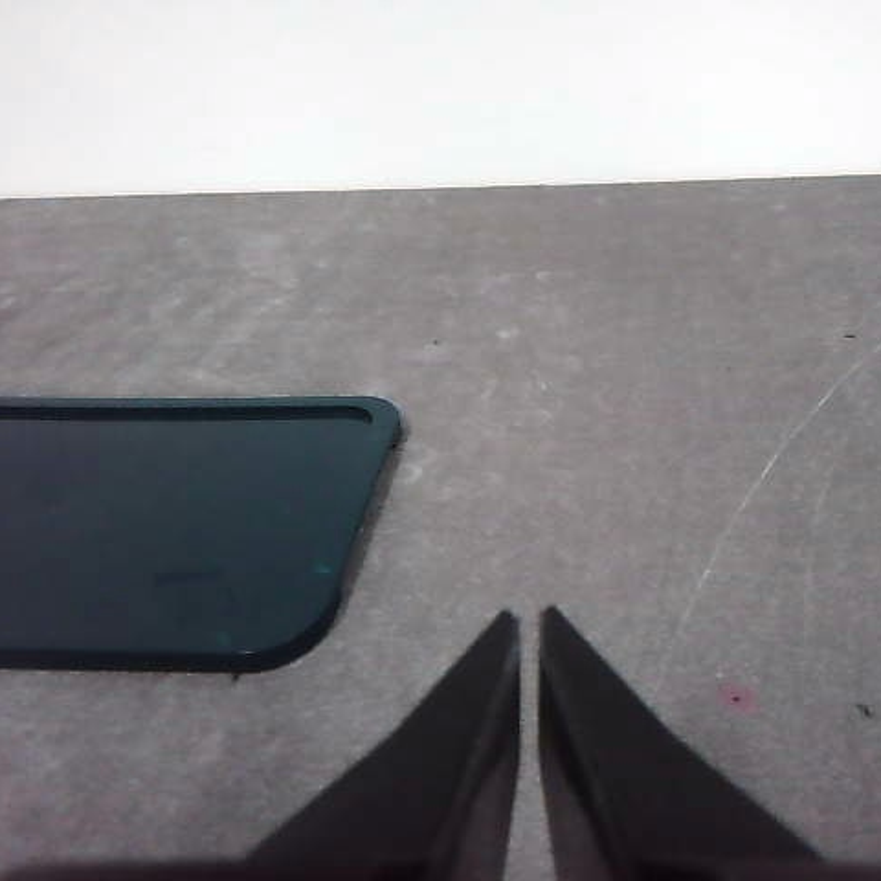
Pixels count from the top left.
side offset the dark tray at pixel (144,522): 6 inches to the left.
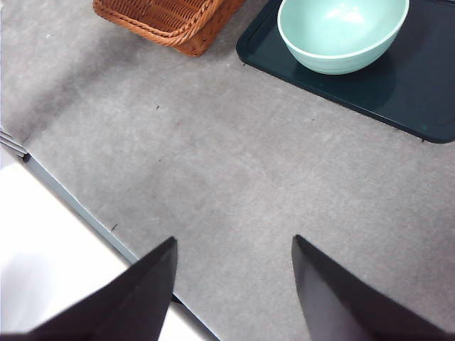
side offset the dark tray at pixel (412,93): 7 inches to the right.
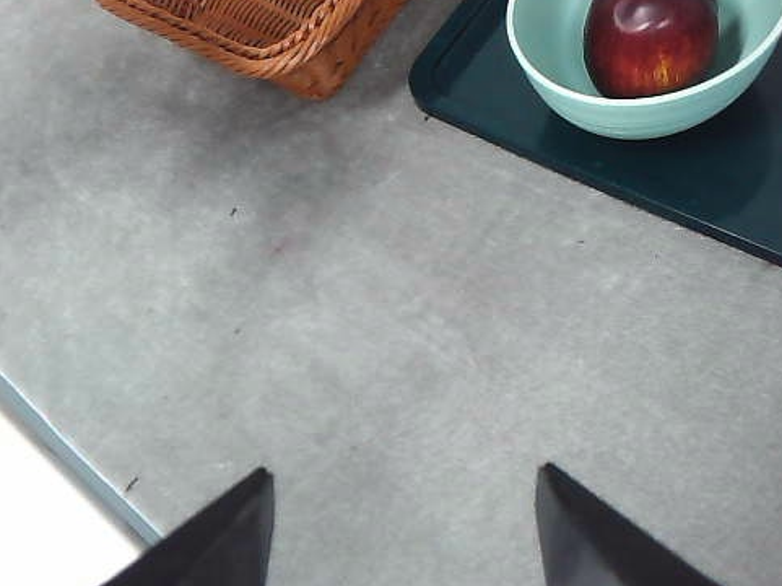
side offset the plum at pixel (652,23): 4 inches to the right.
